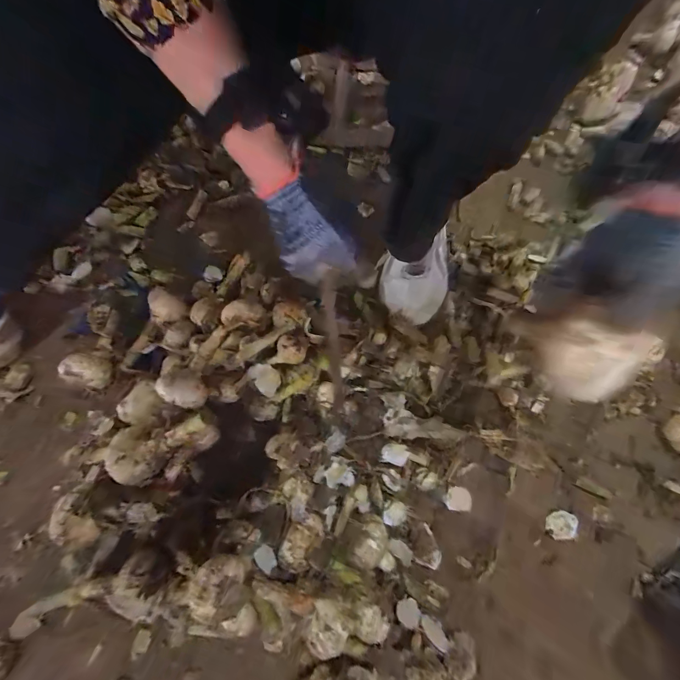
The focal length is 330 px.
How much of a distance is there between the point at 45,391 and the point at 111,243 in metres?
0.24

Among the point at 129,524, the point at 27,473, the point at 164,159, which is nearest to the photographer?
the point at 129,524

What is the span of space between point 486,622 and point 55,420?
1.966 ft

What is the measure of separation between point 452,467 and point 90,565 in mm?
452

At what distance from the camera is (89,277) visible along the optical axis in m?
0.51

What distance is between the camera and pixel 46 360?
0.46 meters

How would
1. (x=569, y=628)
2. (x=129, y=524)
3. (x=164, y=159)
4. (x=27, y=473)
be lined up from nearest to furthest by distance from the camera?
(x=129, y=524), (x=569, y=628), (x=27, y=473), (x=164, y=159)

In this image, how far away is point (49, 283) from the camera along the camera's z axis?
48.6 centimetres

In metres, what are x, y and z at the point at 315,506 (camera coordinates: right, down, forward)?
(-0.031, 0.207, 0.410)

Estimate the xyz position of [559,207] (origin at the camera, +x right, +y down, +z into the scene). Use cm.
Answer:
(37.6, -22.7, 56.5)

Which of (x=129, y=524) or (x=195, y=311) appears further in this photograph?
(x=195, y=311)

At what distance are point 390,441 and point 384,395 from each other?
0.197ft

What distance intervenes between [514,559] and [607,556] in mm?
114

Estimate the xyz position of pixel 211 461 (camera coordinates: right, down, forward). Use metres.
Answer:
(-0.190, 0.179, 0.486)

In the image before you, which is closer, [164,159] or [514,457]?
[514,457]

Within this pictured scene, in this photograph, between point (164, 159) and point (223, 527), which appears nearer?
point (223, 527)

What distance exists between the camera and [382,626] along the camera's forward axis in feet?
1.13

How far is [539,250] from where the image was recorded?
0.55 metres

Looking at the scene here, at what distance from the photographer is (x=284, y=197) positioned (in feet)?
0.90

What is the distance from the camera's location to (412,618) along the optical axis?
0.38m

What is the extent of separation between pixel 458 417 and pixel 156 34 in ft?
1.57

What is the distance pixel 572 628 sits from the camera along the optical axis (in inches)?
14.96

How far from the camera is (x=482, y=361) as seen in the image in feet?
1.51
